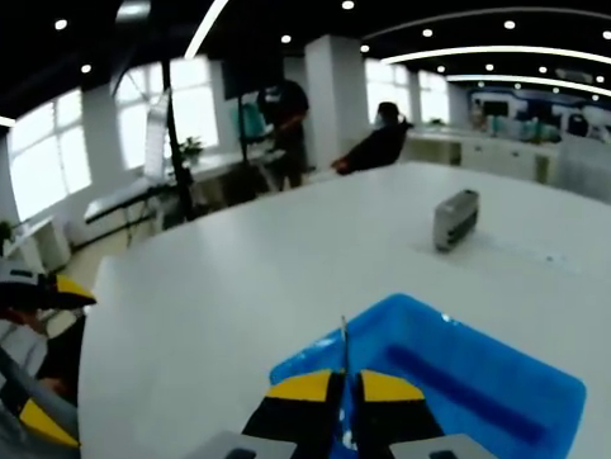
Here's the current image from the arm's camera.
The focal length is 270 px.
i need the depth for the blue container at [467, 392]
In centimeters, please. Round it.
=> Looks like 14 cm.
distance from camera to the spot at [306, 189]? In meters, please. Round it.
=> Looks like 0.78 m.
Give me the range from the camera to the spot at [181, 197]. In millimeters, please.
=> 802 mm, roughly.
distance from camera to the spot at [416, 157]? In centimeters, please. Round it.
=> Close to 296 cm.
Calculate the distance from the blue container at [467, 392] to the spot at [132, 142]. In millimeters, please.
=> Roughly 4639 mm in a straight line.
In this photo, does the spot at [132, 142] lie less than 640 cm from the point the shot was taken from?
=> Yes.
